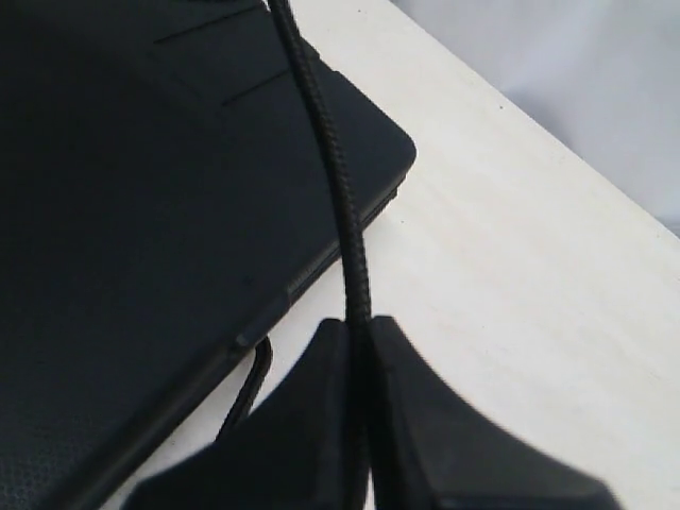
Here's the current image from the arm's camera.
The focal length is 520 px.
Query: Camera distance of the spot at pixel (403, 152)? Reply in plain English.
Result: The spot at pixel (403, 152) sits about 261 mm away.
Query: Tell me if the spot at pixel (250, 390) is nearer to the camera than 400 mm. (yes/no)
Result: yes
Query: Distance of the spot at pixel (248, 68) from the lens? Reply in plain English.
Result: It's about 240 mm away.
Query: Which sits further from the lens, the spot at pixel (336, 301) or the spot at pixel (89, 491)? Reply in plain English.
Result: The spot at pixel (336, 301) is further.
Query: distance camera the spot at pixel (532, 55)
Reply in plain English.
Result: Maybe 434 mm.
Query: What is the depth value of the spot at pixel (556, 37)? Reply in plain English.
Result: Close to 417 mm.
